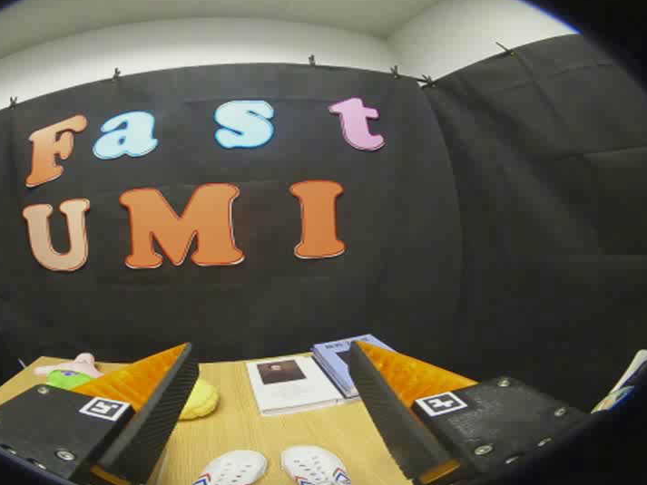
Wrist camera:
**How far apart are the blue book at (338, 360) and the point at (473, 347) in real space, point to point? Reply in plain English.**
In the real scene, the blue book at (338, 360) and the point at (473, 347) are separated by 23.9 in, point to point.

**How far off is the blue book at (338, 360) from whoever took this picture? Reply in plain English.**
Relative to the camera, the blue book at (338, 360) sits at a depth of 26.6 in.

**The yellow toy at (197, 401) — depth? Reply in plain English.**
The picture puts the yellow toy at (197, 401) at a depth of 17.5 in.

